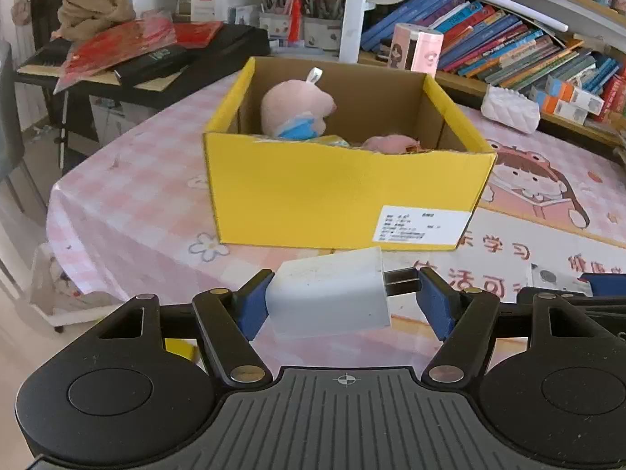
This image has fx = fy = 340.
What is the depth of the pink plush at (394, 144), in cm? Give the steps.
Actual size: about 6.7 cm
Opposite edges: (363, 144), (419, 144)
Apparent size = 419 - 363 = 56 px
Depth = focal length * actual size / apparent size = 340 * 6.7 / 56 = 40.7 cm
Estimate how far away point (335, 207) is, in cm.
28.2
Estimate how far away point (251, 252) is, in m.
0.301
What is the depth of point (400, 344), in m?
0.248
